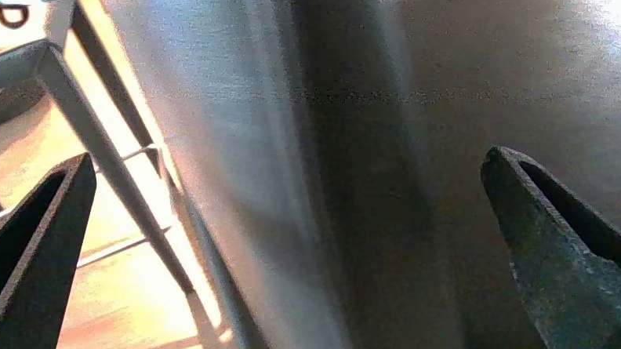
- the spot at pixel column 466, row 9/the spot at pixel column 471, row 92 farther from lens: The spot at pixel column 466, row 9.
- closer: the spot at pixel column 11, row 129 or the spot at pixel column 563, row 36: The spot at pixel column 563, row 36.
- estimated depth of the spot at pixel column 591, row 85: 31.9cm.
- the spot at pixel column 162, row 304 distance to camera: 98.5cm.
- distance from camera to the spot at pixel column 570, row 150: 28.3cm.
